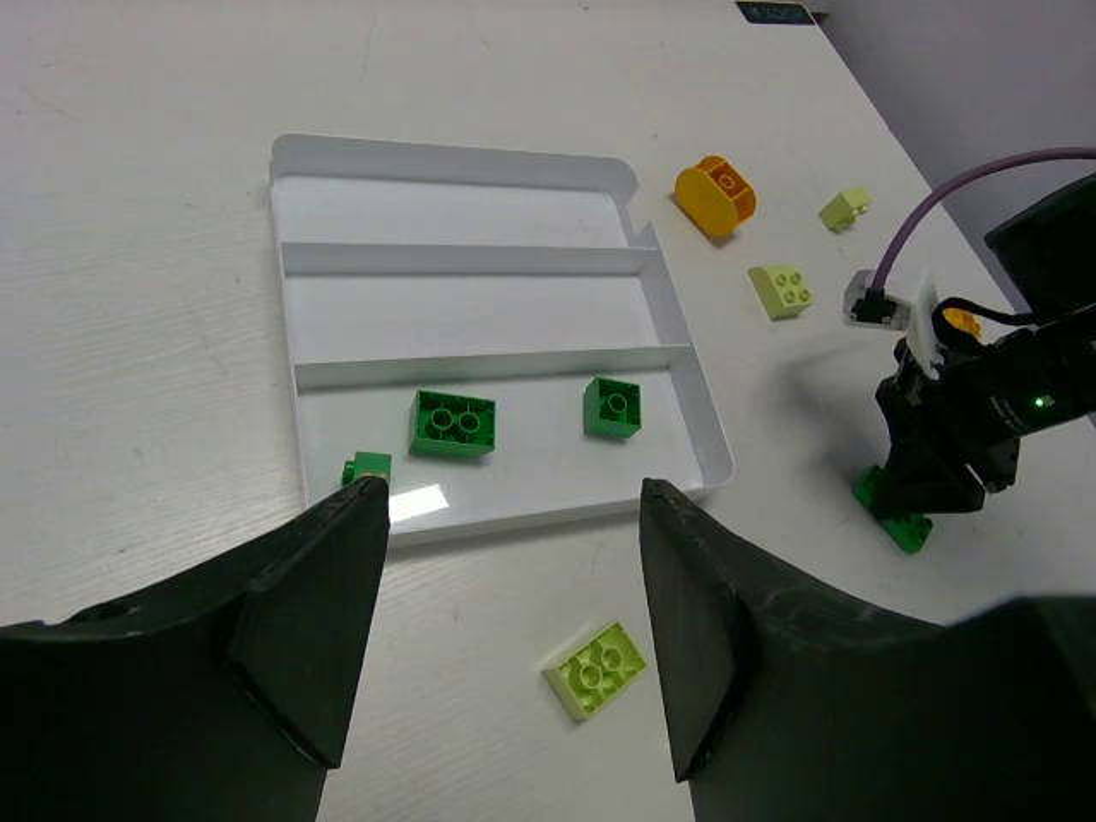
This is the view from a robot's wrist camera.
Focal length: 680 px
width of the tray:
10 inches.
closer one (the tray, the small green brick near x=781, y=290):
The tray.
the tray near x=476, y=273 to the small green brick near x=781, y=290 dist:
10 inches.
